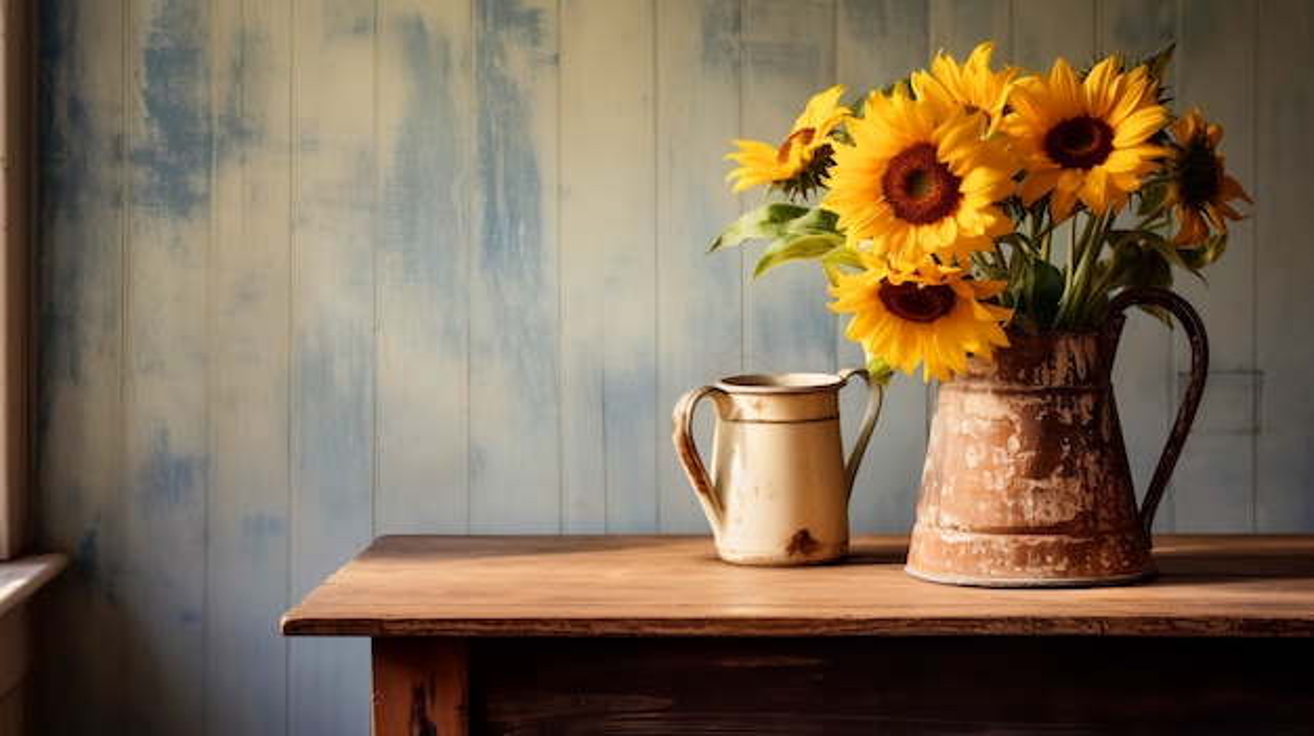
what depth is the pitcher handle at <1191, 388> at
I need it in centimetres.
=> About 186.8 centimetres
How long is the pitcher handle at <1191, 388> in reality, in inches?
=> About 8.0 inches
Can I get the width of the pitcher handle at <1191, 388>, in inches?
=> About 3.2 inches
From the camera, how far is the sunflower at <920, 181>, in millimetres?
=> About 1779 millimetres
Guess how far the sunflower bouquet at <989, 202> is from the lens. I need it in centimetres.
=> About 176.5 centimetres
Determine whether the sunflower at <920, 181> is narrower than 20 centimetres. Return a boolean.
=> True
